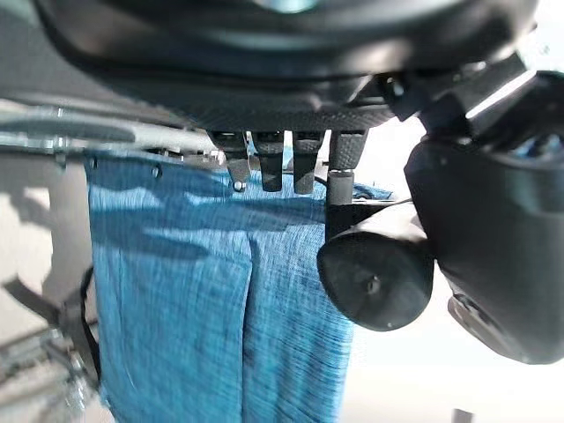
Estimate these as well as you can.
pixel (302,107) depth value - 72 millimetres
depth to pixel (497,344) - 107 millimetres
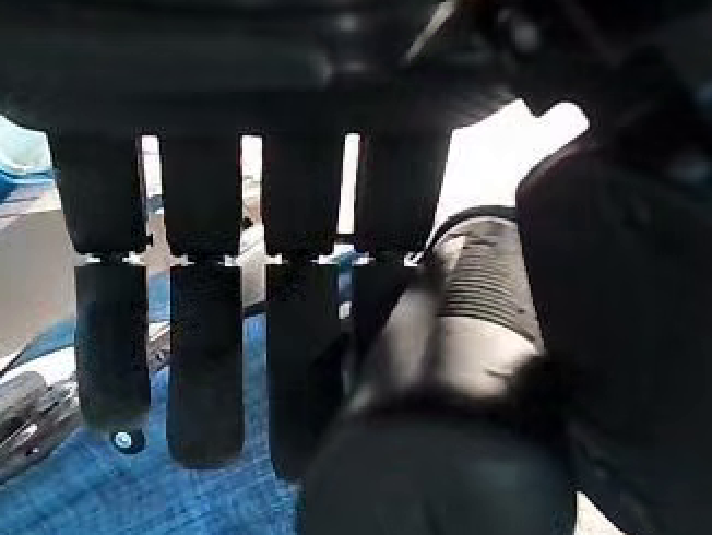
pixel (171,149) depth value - 108 millimetres
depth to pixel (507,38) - 74 millimetres
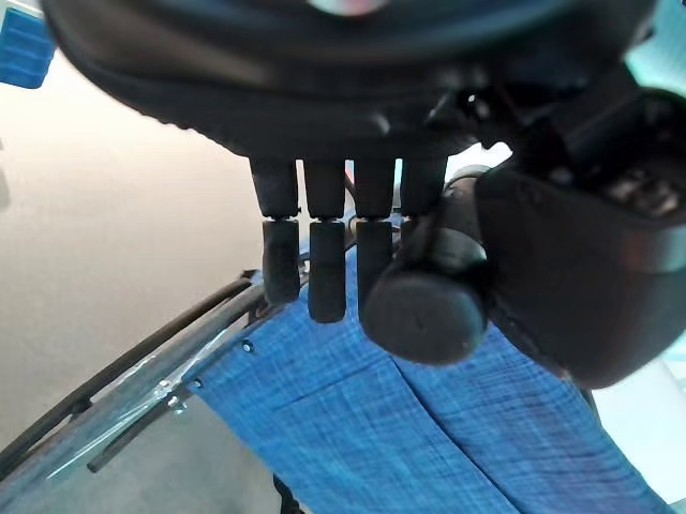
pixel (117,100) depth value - 67 millimetres
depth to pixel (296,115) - 68 millimetres
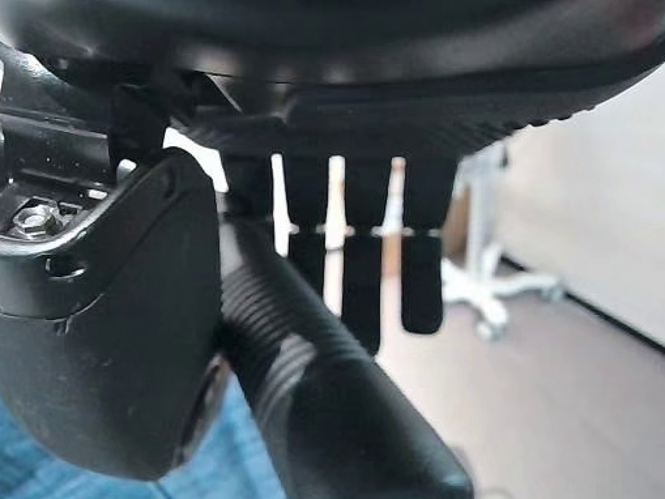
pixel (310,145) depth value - 88 millimetres
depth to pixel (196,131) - 76 millimetres
